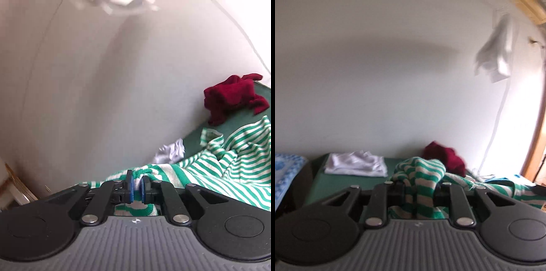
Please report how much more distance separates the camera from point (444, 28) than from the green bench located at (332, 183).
21.4 cm
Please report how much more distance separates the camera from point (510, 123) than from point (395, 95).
27.9 cm
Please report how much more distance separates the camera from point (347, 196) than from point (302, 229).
4.0 cm
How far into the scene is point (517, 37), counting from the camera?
81.1 cm
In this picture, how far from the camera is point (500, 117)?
101.2 cm
